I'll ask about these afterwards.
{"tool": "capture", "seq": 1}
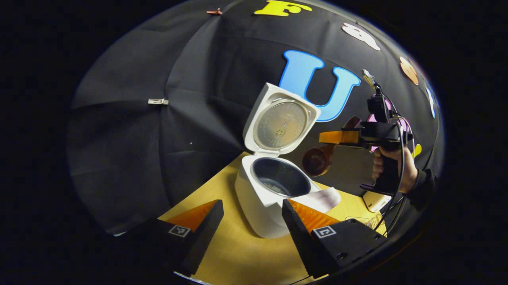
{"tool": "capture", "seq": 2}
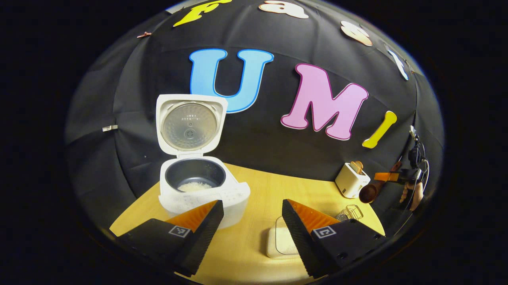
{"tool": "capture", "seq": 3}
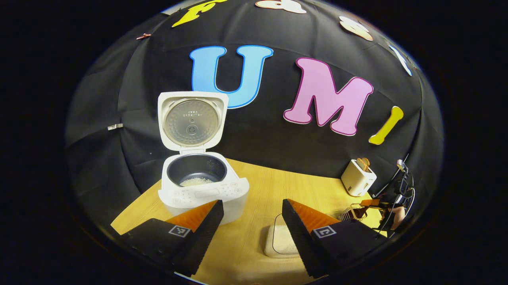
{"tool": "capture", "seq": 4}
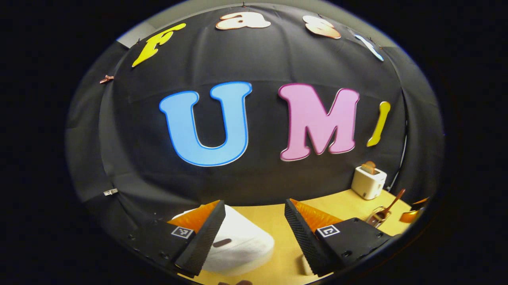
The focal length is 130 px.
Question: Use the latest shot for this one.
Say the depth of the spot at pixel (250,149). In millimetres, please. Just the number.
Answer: 431

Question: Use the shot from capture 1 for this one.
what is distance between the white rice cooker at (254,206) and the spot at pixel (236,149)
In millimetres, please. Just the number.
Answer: 523

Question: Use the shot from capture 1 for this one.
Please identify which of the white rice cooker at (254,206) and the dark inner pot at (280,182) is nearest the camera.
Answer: white rice cooker

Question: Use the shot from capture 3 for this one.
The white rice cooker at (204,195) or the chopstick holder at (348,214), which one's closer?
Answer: white rice cooker

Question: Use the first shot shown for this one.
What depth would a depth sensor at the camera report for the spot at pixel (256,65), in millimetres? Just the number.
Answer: 436

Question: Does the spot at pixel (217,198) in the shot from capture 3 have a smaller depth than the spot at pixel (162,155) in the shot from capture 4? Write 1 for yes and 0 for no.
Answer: 1

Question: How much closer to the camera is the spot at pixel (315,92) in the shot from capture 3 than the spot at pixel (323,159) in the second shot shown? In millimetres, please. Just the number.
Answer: 203

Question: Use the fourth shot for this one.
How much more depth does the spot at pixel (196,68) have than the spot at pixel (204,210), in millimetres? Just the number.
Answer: 216

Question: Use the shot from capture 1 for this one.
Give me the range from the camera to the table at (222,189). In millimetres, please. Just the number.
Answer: 412

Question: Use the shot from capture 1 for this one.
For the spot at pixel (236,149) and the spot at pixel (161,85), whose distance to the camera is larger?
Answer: spot at pixel (236,149)

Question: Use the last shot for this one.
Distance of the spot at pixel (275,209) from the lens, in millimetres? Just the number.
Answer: 580

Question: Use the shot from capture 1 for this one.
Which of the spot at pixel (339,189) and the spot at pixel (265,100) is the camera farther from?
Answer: spot at pixel (339,189)

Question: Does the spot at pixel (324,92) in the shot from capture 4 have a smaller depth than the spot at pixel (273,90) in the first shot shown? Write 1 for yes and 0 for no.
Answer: 0

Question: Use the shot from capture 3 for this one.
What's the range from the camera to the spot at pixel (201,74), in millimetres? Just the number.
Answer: 404

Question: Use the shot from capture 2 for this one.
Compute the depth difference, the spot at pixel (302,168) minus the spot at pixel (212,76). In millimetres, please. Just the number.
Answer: 235

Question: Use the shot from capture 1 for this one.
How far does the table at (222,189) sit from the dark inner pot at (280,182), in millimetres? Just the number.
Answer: 230

